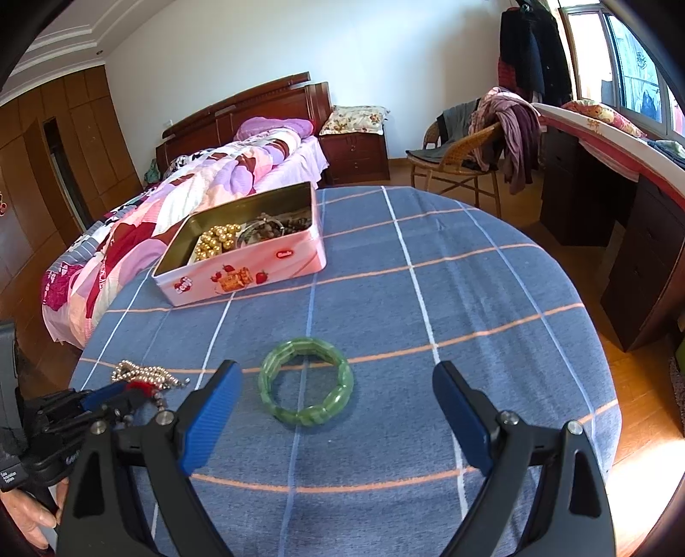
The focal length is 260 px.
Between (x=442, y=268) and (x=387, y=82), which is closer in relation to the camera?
(x=442, y=268)

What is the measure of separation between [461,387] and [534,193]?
2.178 metres

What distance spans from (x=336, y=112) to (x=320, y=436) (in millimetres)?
2317

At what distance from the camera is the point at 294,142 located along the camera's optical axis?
1554 millimetres

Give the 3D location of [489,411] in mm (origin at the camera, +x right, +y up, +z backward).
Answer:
(50, -39, -68)

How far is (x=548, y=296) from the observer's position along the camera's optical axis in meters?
0.163

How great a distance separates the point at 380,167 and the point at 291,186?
189.2 cm

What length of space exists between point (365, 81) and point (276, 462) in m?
2.551

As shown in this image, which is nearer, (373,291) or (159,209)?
(373,291)

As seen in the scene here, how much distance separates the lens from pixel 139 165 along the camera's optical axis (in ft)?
8.152

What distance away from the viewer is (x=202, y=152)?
1880 millimetres

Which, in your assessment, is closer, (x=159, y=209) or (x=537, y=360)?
(x=537, y=360)

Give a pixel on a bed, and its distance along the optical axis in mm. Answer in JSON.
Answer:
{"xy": [206, 189], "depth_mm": 836}

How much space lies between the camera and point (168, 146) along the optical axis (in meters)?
2.169

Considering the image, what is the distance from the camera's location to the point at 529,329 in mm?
149

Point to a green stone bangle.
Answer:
(306,388)

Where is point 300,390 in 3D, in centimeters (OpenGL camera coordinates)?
(-2.3, -6.6, -16.9)

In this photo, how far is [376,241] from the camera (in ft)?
0.913

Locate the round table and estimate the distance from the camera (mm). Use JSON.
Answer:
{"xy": [471, 300], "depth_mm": 188}

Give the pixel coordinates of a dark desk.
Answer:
(624, 219)

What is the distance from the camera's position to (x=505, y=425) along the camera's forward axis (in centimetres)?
6.0
